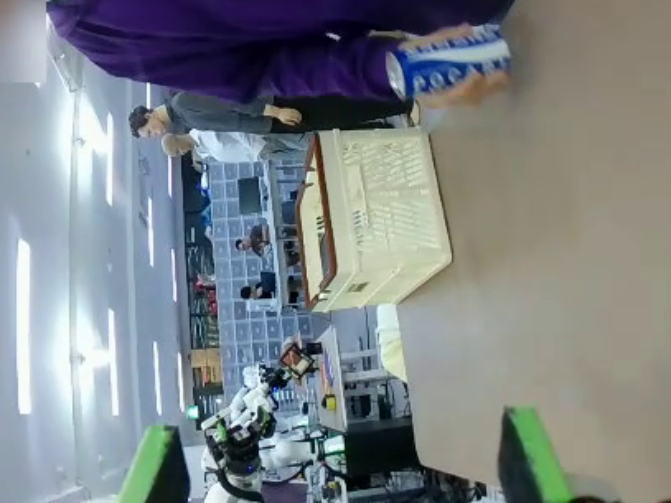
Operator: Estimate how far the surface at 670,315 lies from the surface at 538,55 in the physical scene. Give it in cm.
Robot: 32.3 cm.
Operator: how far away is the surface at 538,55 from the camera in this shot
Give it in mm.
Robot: 613 mm.
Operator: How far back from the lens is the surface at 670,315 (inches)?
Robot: 17.4 in.
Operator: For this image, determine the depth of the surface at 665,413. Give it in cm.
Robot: 44.8 cm.
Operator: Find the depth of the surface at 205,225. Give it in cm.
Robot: 576.2 cm.
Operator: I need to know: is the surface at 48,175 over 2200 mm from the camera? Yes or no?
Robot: Yes.
